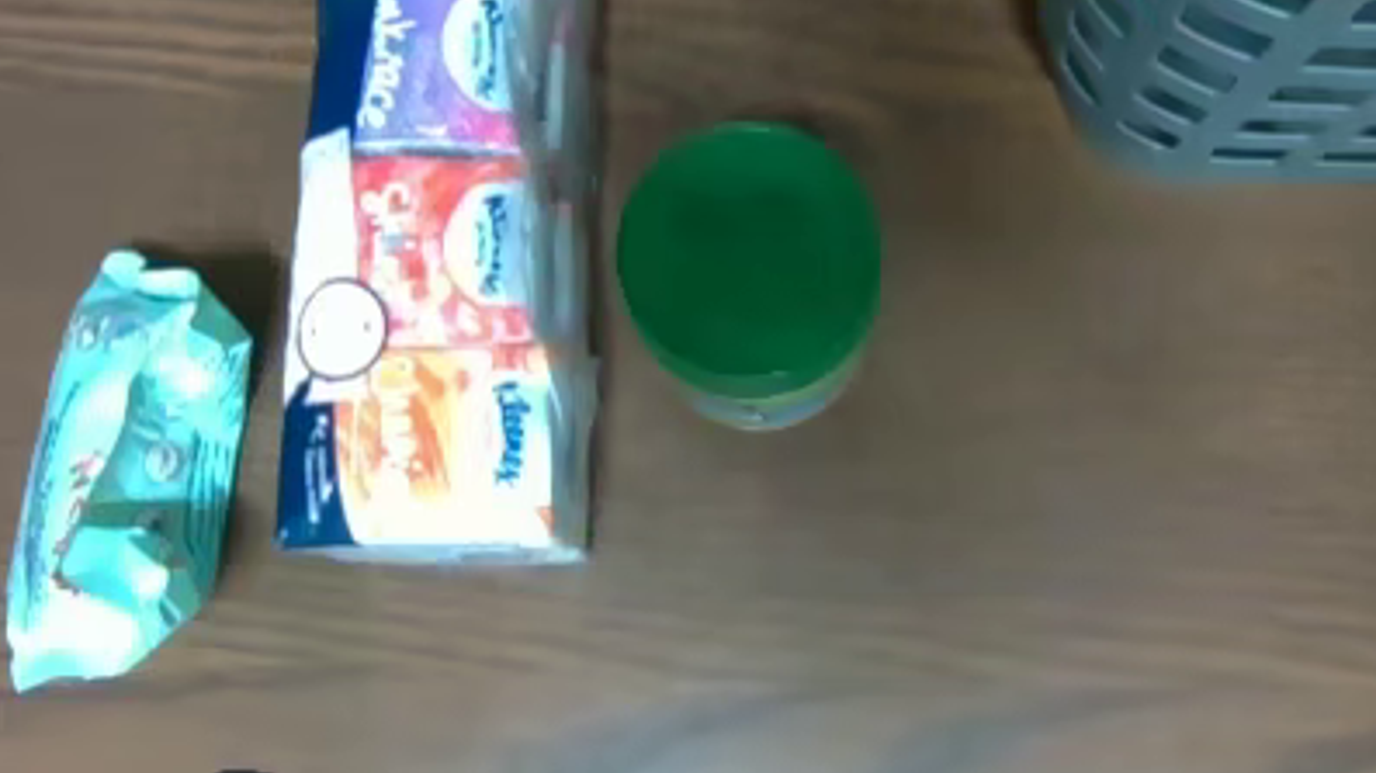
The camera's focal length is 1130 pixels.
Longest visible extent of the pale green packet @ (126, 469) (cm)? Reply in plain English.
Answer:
The maximum extent of the pale green packet @ (126, 469) is roughly 11.9 cm.
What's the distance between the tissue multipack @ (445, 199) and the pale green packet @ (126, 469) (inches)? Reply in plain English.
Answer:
The direct distance between the tissue multipack @ (445, 199) and the pale green packet @ (126, 469) works out to 4.6 in.
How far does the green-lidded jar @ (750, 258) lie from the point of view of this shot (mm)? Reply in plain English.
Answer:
In this image, the depth of the green-lidded jar @ (750, 258) is roughly 276 mm.
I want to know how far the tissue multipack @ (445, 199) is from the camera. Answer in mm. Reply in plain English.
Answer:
The tissue multipack @ (445, 199) sits 301 mm from the camera.
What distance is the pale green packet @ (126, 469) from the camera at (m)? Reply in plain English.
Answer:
From where the picture was taken, the pale green packet @ (126, 469) is about 0.308 m away.
